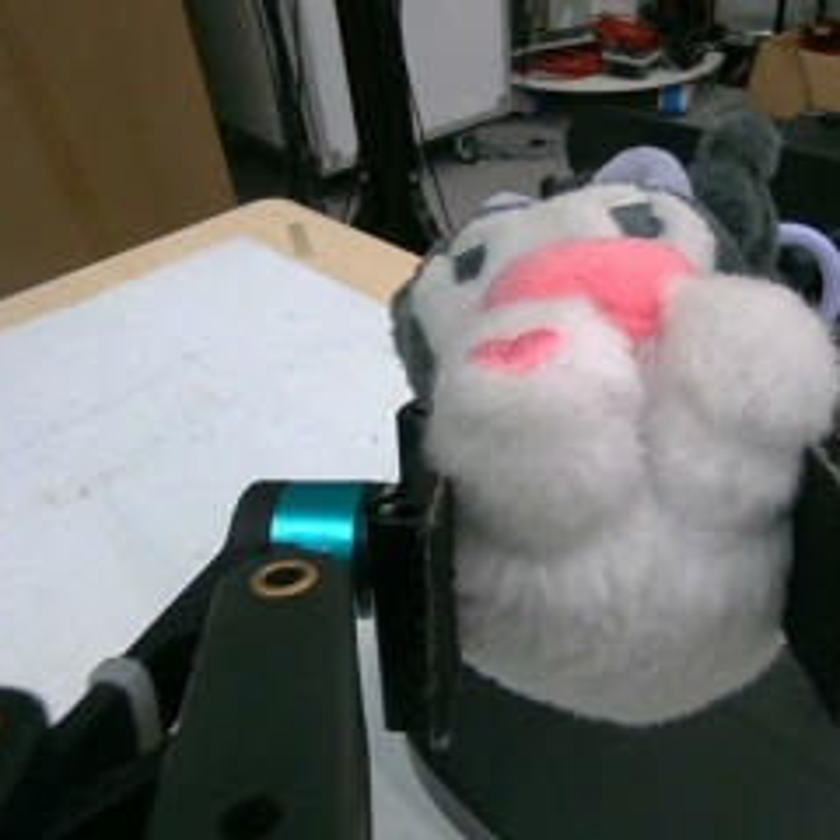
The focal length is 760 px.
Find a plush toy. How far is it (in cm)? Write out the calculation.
Pixel: (628, 369)
Endpoints: (450, 478), (834, 397)
Apparent span = sqrt((834 - 450)**2 + (478 - 397)**2) = 392 px
Real span ~ 4.6 cm
Distance = focal length * real span / apparent span = 760 * 4.6 / 392 = 8.9 cm
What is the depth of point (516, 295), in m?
0.10
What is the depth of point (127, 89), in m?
1.70
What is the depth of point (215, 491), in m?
0.38
